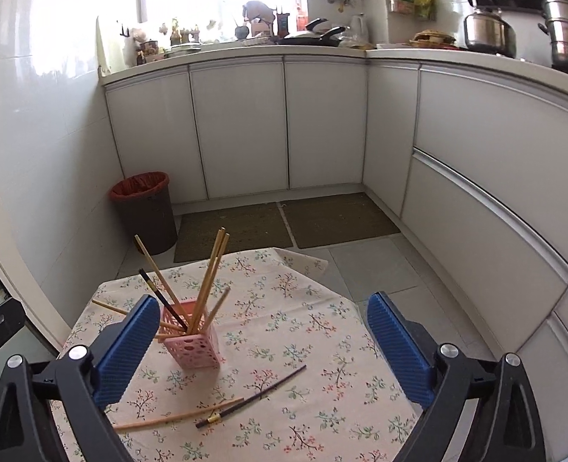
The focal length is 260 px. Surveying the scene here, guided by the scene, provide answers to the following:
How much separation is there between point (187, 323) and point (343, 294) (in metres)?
0.60

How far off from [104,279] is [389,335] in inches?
40.27

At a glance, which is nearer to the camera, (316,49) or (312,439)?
(312,439)

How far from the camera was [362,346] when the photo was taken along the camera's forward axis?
0.41 m

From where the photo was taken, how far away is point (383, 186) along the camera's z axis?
116.2 cm

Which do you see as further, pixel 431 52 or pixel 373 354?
pixel 431 52

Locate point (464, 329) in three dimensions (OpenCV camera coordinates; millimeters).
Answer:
(606, 325, 674)

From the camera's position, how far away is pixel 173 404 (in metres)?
0.32

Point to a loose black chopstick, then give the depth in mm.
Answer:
(257, 395), 342 mm

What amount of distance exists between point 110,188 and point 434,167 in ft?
4.18

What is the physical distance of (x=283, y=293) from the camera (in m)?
0.52

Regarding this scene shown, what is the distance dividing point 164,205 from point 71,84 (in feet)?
2.04

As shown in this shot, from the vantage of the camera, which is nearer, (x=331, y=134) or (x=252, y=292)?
(x=252, y=292)

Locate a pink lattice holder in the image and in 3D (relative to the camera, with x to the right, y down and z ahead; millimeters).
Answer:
[195, 346], at (-128, 171, 345)

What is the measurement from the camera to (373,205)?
1314mm

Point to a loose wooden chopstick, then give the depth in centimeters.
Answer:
(180, 416), 30.0 centimeters

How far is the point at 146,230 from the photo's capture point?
0.96m

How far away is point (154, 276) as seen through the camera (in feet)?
1.78

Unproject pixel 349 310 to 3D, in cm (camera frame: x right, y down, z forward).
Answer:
(12.8, 15.4, 48.1)

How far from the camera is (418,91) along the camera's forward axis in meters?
0.74

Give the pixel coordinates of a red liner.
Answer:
[144,184]
